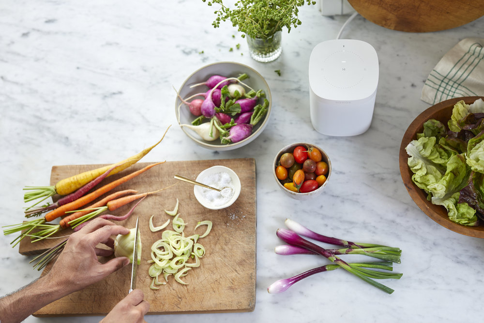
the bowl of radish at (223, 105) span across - 17 centimetres
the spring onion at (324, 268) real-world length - 21 centimetres
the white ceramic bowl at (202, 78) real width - 17 centimetres
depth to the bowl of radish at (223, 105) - 102 centimetres
